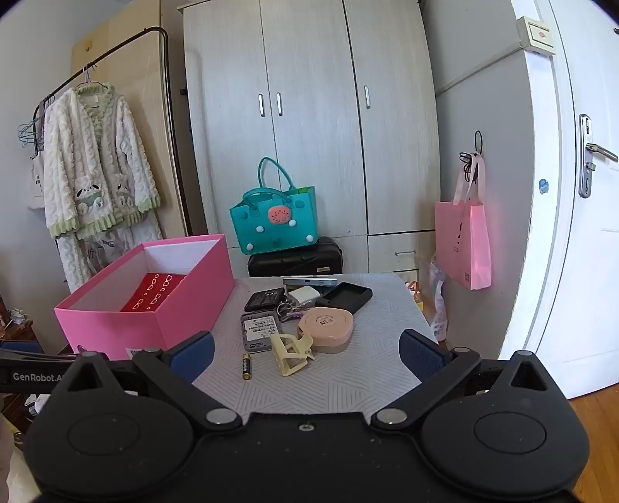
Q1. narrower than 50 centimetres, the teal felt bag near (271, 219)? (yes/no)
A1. yes

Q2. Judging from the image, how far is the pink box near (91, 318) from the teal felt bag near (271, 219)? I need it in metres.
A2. 0.791 metres

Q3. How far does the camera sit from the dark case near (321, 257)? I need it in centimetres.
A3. 107.0 centimetres

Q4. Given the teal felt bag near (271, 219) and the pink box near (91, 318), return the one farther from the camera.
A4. the teal felt bag

